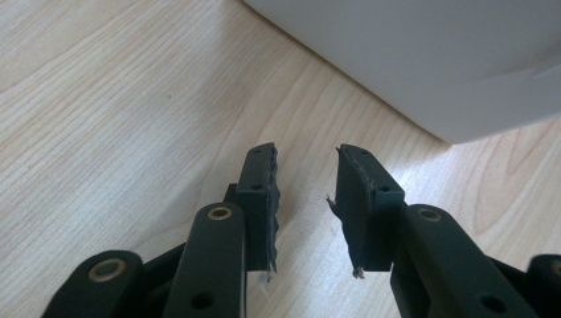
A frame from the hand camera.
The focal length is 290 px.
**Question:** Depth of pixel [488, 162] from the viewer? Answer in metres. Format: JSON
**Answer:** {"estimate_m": 0.154}

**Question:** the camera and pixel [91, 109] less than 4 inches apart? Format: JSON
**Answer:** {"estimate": false}

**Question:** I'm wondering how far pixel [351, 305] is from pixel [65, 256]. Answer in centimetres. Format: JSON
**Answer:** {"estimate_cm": 12.7}

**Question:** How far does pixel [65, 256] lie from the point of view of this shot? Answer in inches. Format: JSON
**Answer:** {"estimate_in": 4.8}

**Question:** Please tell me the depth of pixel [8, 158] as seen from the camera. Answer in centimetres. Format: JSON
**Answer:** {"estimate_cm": 12.7}

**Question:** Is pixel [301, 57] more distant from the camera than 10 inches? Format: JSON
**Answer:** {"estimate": false}

